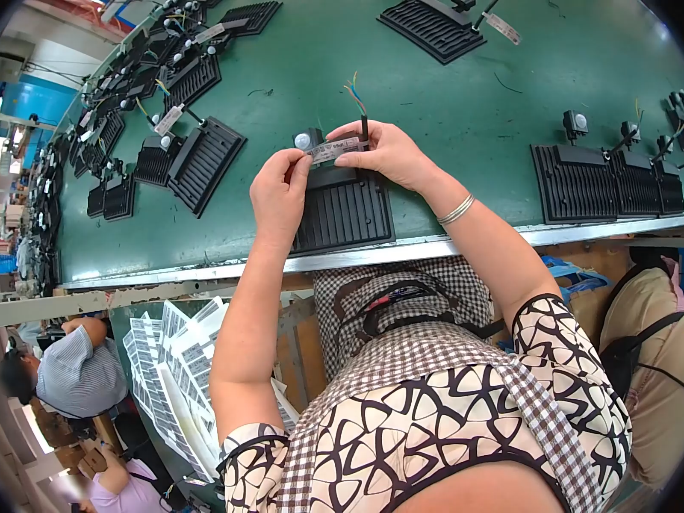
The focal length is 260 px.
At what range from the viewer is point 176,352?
446 mm

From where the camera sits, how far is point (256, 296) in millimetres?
301

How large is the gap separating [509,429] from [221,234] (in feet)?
1.65

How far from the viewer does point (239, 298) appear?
0.980 ft

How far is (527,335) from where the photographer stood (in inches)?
8.92

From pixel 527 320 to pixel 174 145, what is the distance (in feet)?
2.25

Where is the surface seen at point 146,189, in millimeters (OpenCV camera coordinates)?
(-517, -179, 538)

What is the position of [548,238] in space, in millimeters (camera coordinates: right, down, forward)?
(315, -27, 307)

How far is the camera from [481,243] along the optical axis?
0.909ft

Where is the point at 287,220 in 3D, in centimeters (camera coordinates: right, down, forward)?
(-6.4, -4.2, 30.2)

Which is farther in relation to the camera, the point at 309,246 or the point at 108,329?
the point at 108,329

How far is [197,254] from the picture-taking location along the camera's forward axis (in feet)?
1.53

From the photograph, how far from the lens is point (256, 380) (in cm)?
28.9

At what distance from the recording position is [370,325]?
0.43 metres

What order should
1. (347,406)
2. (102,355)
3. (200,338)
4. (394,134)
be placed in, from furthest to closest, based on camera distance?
(102,355) > (200,338) > (394,134) > (347,406)

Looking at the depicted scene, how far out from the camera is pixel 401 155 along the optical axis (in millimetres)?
282

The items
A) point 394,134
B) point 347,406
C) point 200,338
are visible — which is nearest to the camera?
point 347,406

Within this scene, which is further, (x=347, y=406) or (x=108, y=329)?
(x=108, y=329)

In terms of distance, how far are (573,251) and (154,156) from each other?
163.8cm

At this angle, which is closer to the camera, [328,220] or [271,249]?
[271,249]

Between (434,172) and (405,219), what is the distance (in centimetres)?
10.1

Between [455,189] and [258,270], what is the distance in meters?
0.25

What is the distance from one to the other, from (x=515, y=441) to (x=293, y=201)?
32.8cm
